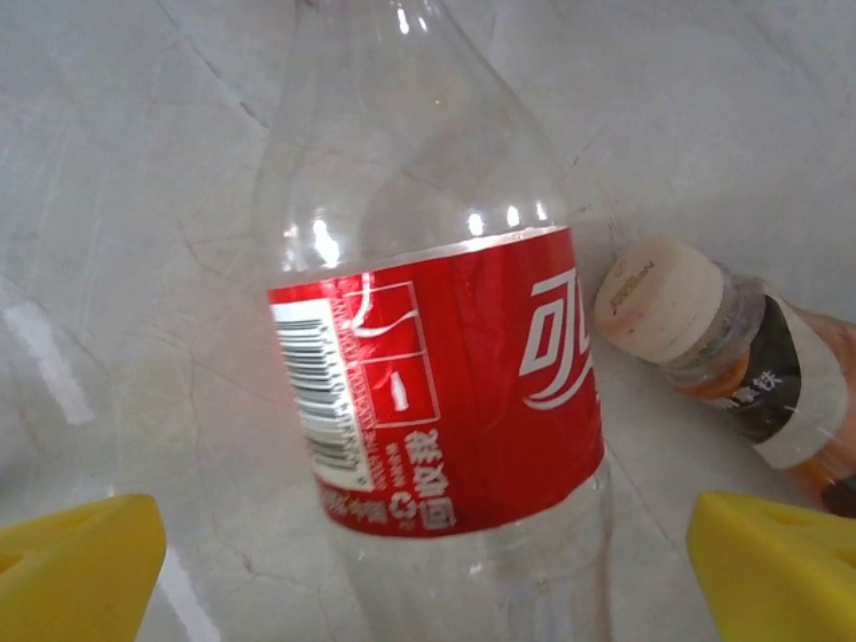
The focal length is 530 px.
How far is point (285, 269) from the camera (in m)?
0.134
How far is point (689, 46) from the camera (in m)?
0.161
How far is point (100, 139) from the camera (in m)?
0.120
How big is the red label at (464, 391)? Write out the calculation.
Actual size ≈ 5.4 cm
Edges: (303, 425), (590, 365)
Size in pixels = √((590 - 303)² + (425 - 365)²) = 293 px
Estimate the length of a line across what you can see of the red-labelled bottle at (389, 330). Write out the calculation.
Actual size ≈ 5.5 cm
Edges: (281, 349), (579, 299)
Size in pixels = √((579 - 281)² + (349 - 299)²) = 302 px
